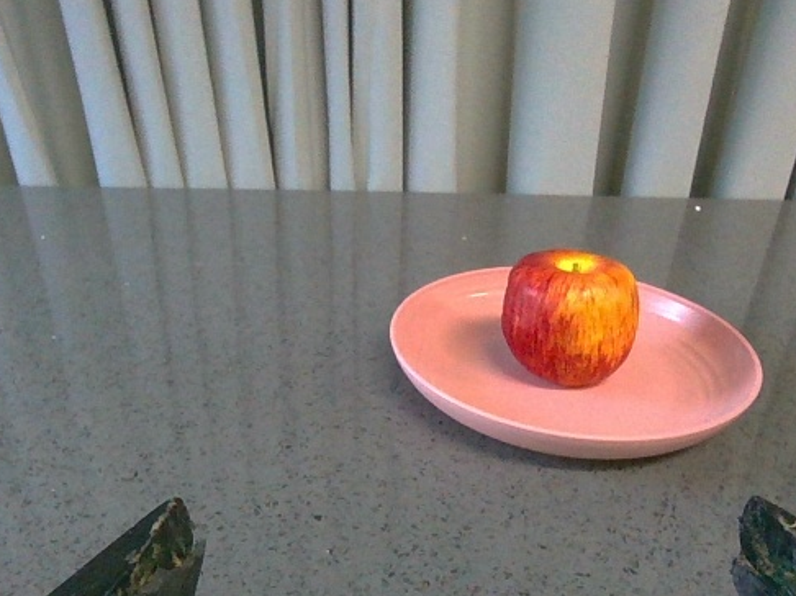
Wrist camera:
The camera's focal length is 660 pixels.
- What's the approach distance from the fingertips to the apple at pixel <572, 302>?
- 8.4 inches along the approach axis.
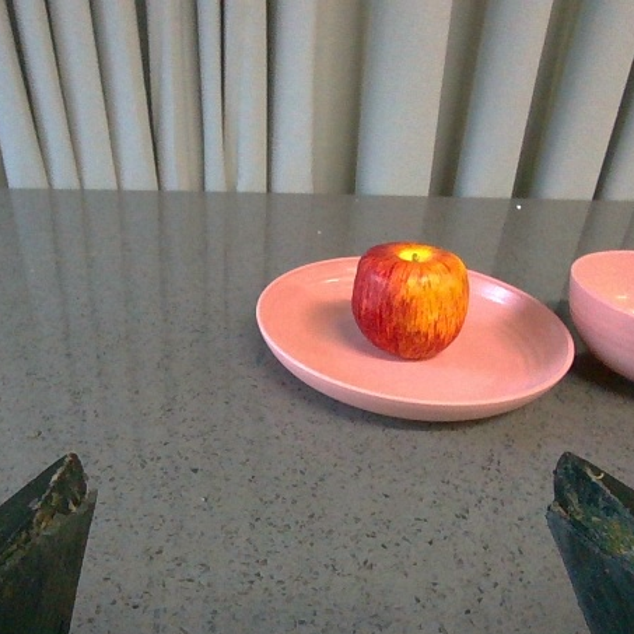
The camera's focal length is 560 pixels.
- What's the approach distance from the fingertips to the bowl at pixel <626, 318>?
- 7.2 inches along the approach axis.
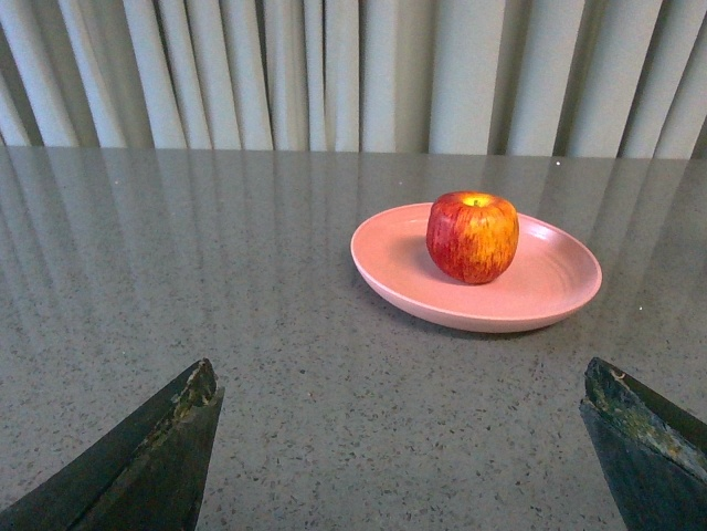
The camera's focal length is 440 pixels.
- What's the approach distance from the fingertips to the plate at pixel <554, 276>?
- 9.1 inches along the approach axis.
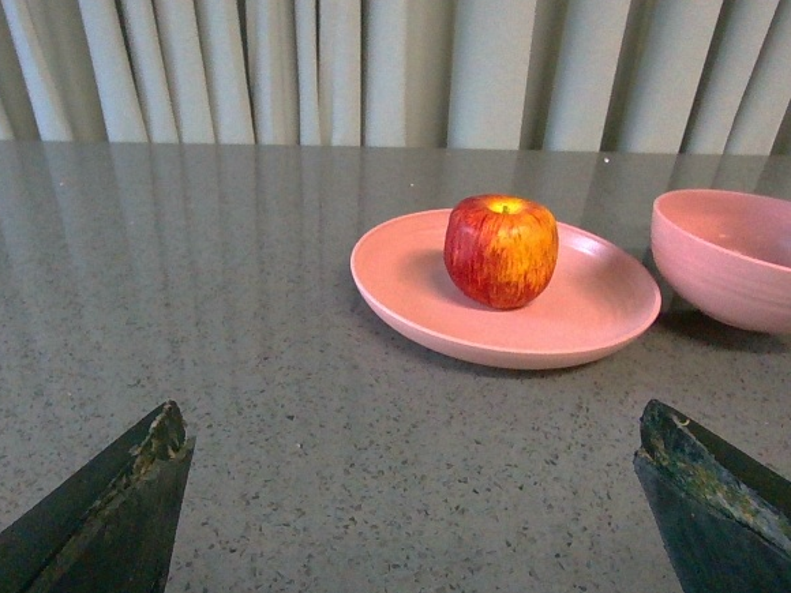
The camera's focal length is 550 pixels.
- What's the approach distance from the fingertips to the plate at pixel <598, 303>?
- 8.8 inches along the approach axis.
